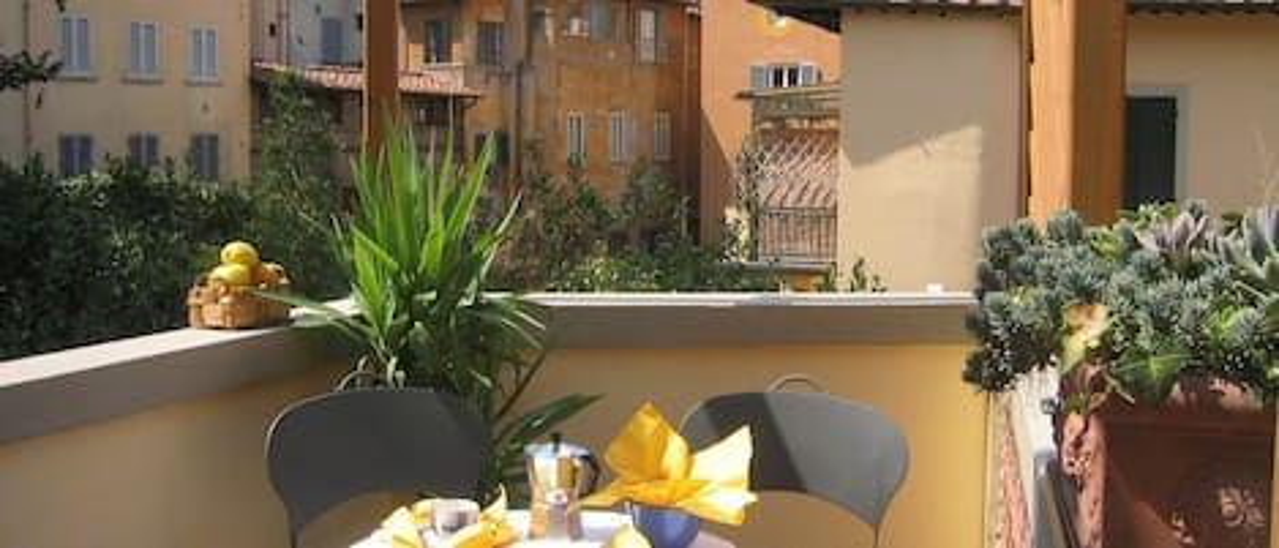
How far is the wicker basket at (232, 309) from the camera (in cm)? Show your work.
Edge pixels: (187, 306), (290, 306)
Real size ≈ 21.6 cm
Size in pixels = 290 - 187 = 103 px
Focal length ≈ 1670 px
Depth = focal length * real size / size in pixels = 1670 * 21.6 / 103 = 350.2 cm
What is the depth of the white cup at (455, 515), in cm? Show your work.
Edge pixels: (430, 512), (479, 512)
Real size ≈ 6.7 cm
Size in pixels = 479 - 430 = 49 px
Depth = focal length * real size / size in pixels = 1670 * 6.7 / 49 = 228.3 cm
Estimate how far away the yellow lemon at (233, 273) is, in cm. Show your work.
Edge pixels: (208, 275), (253, 275)
Real size ≈ 9.6 cm
Size in pixels = 253 - 208 = 45 px
Depth = focal length * real size / size in pixels = 1670 * 9.6 / 45 = 356.3 cm
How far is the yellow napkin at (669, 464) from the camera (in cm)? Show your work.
Edge pixels: (582, 505), (750, 431)
Real size ≈ 26.5 cm
Size in pixels = sqrt((750 - 582)^2 + (505 - 431)^2) = 184 px
Depth = focal length * real size / size in pixels = 1670 * 26.5 / 184 = 240.5 cm
